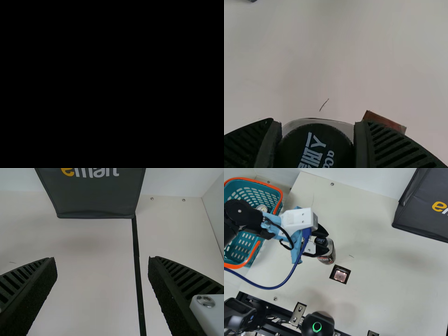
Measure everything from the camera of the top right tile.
the spot at <355, 17> distance to camera	0.39m
the bottle at pixel <314, 167> distance to camera	0.10m
the spot at <388, 64> distance to camera	0.35m
the spot at <408, 100> distance to camera	0.33m
the spot at <263, 2> distance to camera	0.40m
the spot at <447, 58> distance to camera	0.36m
the spot at <372, 50> depth (from camera)	0.36m
